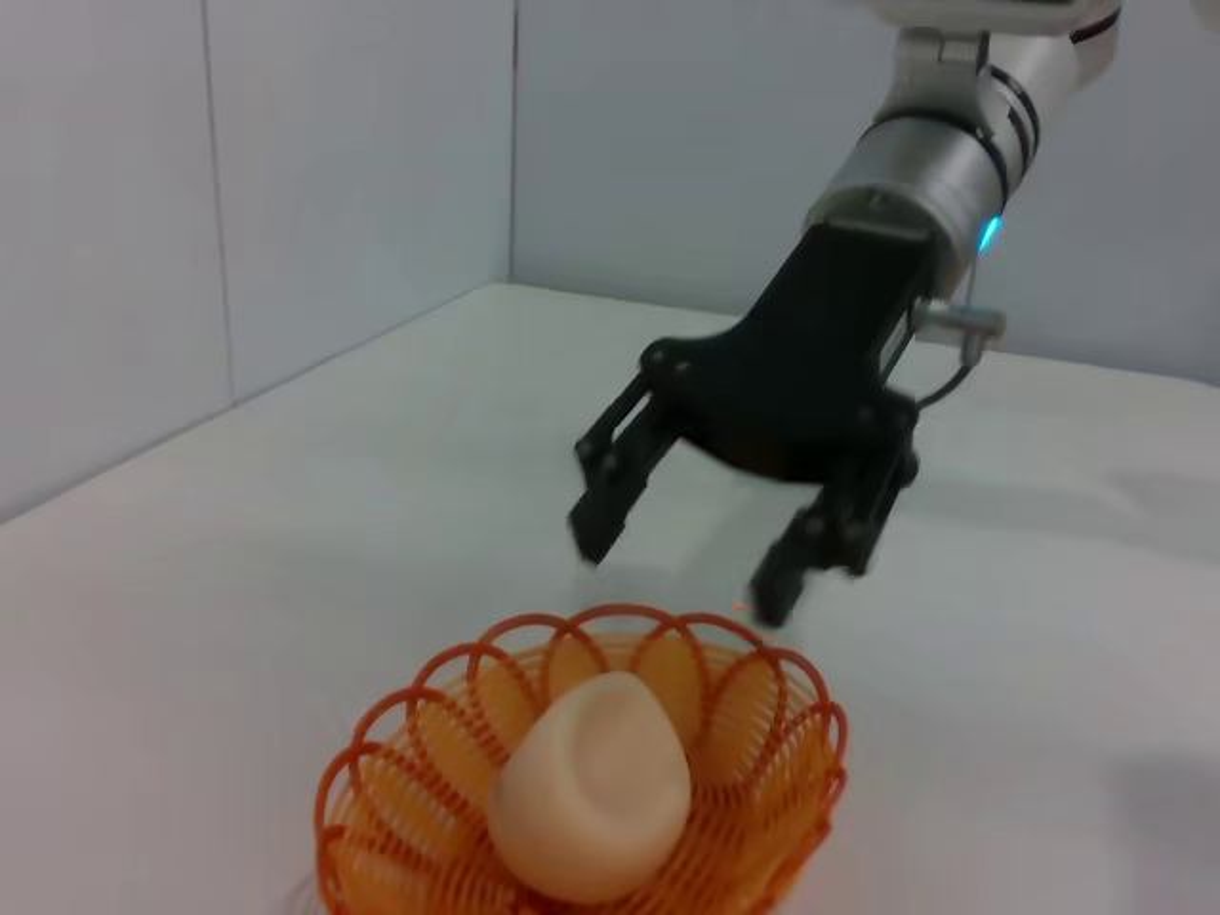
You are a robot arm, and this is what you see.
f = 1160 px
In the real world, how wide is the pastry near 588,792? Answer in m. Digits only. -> 0.063
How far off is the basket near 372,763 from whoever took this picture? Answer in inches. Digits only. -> 13.2
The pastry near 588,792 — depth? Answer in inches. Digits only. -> 12.6
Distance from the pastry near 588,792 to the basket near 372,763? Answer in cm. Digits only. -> 6.4
